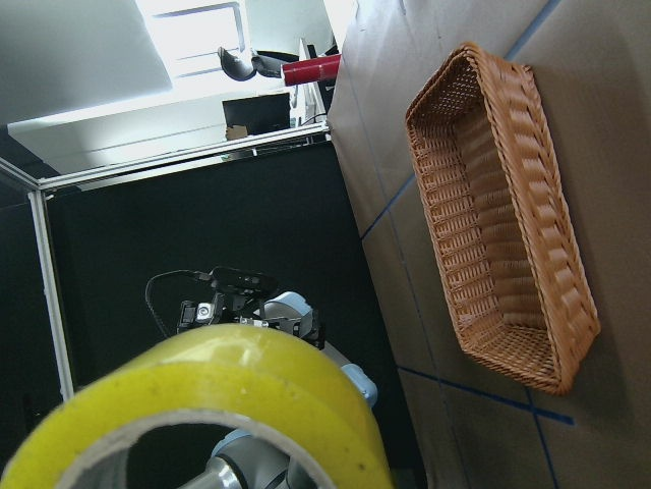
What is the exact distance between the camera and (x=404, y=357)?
4.210 feet

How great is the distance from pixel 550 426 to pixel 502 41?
46.4 cm

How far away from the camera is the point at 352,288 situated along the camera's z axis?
57.42 inches

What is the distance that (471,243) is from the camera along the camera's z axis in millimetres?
634

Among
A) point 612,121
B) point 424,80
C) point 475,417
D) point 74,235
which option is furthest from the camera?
point 74,235

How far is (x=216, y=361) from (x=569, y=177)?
431 millimetres

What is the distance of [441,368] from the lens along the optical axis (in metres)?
0.974

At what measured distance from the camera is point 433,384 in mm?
1061

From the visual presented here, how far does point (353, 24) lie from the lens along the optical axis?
1.014 m

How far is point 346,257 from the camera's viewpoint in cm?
147.4

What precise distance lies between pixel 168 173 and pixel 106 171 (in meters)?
0.178

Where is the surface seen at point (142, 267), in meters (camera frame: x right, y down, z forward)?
(-0.553, 0.073, 1.415)

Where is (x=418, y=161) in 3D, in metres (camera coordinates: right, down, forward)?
(0.127, -0.113, 0.650)

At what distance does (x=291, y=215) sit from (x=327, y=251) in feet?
0.522

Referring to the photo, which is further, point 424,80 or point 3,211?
point 3,211

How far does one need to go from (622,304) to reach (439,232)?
26.5 centimetres

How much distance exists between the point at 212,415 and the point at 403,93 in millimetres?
791

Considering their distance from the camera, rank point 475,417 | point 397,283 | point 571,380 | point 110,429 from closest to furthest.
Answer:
point 110,429, point 571,380, point 475,417, point 397,283

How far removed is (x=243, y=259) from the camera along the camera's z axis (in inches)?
57.10

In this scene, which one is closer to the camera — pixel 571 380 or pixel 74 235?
pixel 571 380

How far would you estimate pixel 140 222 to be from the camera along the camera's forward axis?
1436mm

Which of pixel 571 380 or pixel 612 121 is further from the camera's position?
pixel 571 380

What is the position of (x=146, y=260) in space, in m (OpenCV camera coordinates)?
(-0.542, 0.052, 1.420)
